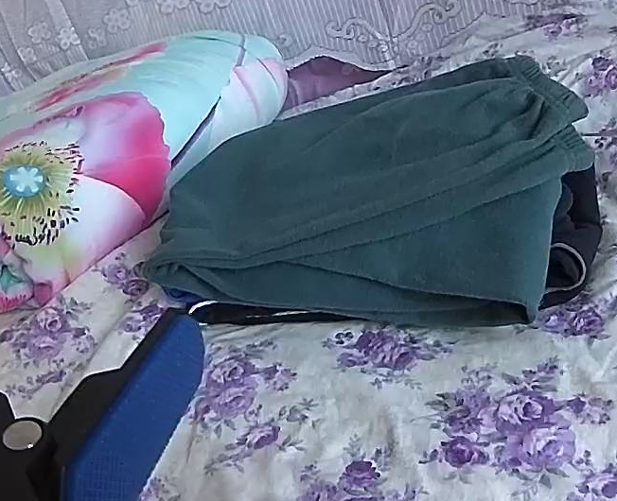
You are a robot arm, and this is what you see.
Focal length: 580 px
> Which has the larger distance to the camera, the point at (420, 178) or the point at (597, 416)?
The point at (420, 178) is the farther one.
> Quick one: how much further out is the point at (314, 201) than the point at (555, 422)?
Approximately 11.3 cm.
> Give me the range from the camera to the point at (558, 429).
I'd say 22.7 cm.
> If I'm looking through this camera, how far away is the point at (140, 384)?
Somewhere near 9.7 cm.
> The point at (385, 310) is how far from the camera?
Approximately 31.7 cm.
